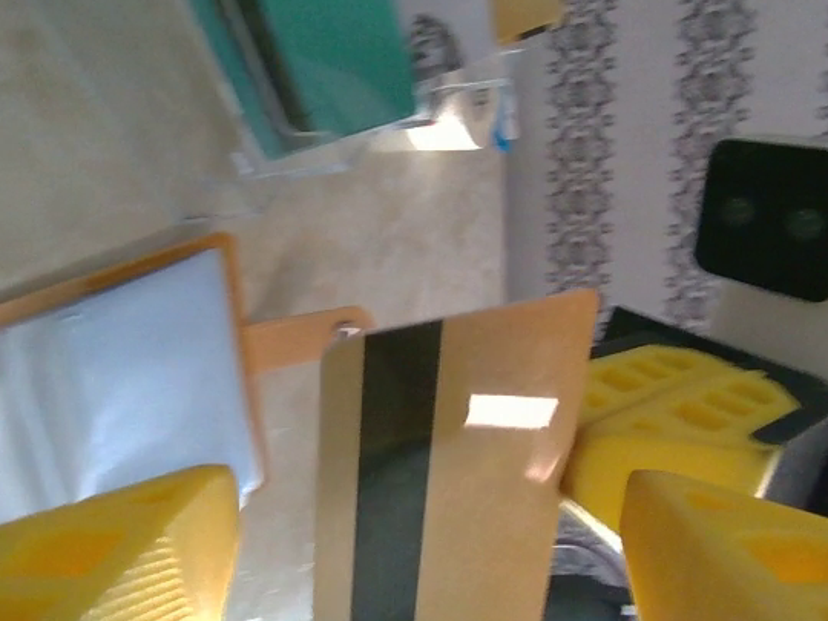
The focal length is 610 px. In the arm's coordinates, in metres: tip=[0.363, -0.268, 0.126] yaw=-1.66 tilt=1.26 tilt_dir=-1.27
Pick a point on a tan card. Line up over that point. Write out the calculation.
Tan card: at (451, 474)
Spot straight below the gripper: (430, 498)
Gap right in the picture ≈ 0.004 m
Gap up in the picture ≈ 0.003 m
Picture right, in the arm's axes = (cos(yaw), sin(yaw)) = (cos(-1.66), sin(-1.66)) = (-0.089, -0.996)
Picture up, in the arm's axes = (-sin(yaw), cos(yaw)) = (0.996, -0.089)
Move = gap right × picture right + gap up × picture up = 0.004 × (-0.089, -0.996) + 0.003 × (0.996, -0.089) = (0.003, -0.004) m
Goal = tip + move = (0.363, -0.268) + (0.003, -0.004) = (0.366, -0.272) m
Distance to move = √(0.003² + (-0.004)²) = 0.005 m
Lined up before moving (within 0.02 m)? 0.005 < 0.02, so yes
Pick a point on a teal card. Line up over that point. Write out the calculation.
Teal card: at (330, 13)
Spot straight below the gripper: (430, 498)
Gap right in the picture ≈ 0.071 m (measured in the arm's xy plane; from this camera angle, the point appears left of the landing spot)
Gap up in the picture ≈ 0.103 m
Picture right, in the arm's axes = (cos(yaw), sin(yaw)) = (cos(-1.66), sin(-1.66)) = (-0.089, -0.996)
Picture up, in the arm's axes = (-sin(yaw), cos(yaw)) = (0.996, -0.089)
Move = gap right × picture right + gap up × picture up = 0.071 × (-0.089, -0.996) + 0.103 × (0.996, -0.089) = (0.096, -0.080) m
Goal = tip + move = (0.363, -0.268) + (0.096, -0.080) = (0.459, -0.348) m
Distance to move = √(0.096² + (-0.080)²) = 0.125 m
Lined up before moving (within 0.02 m)? 0.125 ≥ 0.02, so no
